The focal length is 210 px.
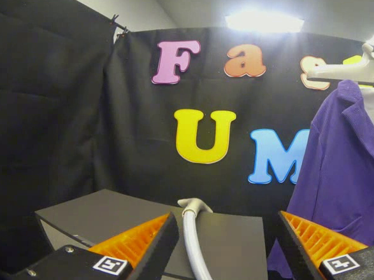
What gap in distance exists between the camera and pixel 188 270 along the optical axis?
29.7 centimetres

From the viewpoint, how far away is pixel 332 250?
73 mm

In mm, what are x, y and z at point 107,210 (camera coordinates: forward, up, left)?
(503, -214, 218)

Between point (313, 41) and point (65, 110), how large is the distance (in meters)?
1.46

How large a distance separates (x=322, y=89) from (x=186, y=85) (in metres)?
0.74

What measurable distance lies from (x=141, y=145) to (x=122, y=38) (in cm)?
80.7

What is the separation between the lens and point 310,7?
193.3cm

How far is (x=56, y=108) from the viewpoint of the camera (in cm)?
87.7

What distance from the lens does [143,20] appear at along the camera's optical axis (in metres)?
1.94

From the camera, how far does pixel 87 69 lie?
1030mm

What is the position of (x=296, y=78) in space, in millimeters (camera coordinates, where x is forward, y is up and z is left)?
(935, 364, -558)

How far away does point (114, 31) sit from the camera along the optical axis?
1.23 meters

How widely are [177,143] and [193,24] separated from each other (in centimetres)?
287.9

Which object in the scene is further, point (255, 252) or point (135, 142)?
point (135, 142)

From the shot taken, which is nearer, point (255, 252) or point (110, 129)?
point (255, 252)

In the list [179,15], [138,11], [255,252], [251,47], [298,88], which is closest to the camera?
[255,252]

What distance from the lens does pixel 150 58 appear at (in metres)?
1.14

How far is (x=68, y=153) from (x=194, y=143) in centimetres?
66.1

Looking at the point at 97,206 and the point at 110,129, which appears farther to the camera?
the point at 110,129

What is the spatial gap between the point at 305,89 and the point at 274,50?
12.44 inches

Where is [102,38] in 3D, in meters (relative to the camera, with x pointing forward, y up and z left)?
(1.123, 0.722, 0.579)

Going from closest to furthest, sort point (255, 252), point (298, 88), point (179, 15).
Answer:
point (255, 252), point (298, 88), point (179, 15)

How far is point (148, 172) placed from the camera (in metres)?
1.05
